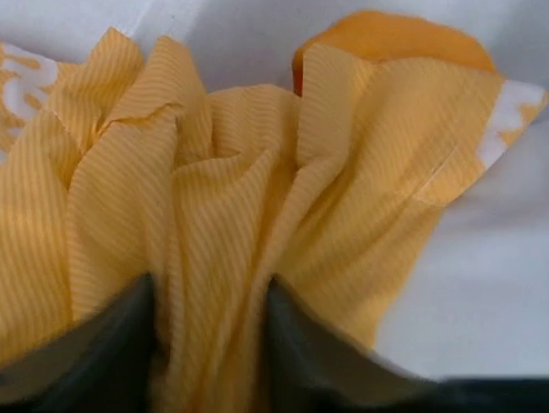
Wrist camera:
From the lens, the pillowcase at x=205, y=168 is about 16 cm away.
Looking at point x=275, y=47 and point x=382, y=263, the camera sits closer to point x=382, y=263.
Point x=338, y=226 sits 15 cm from the camera.
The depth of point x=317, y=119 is 16 cm.
